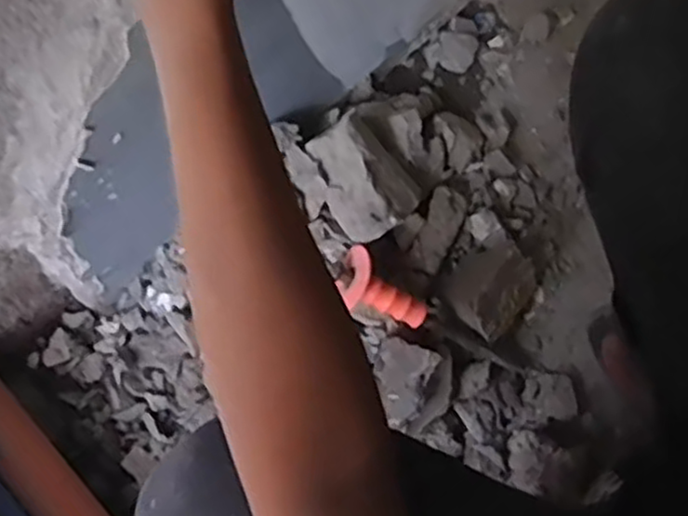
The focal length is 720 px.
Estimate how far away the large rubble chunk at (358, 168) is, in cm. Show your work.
Endpoints: (319, 134), (394, 227)
Physical span ≈ 13.1 cm
Span in the image = sqrt((394 - 319)^2 + (227 - 134)^2) = 119 px
Depth = focal length * physical span / span in the image = 720 * 13.1 / 119 = 79.3 cm
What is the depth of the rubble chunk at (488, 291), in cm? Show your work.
Endpoints: (461, 320), (526, 255)
Physical span ≈ 10.5 cm
Span in the image = sqrt((526 - 461)^2 + (320 - 255)^2) = 92 px
Depth = focal length * physical span / span in the image = 720 * 10.5 / 92 = 82.2 cm
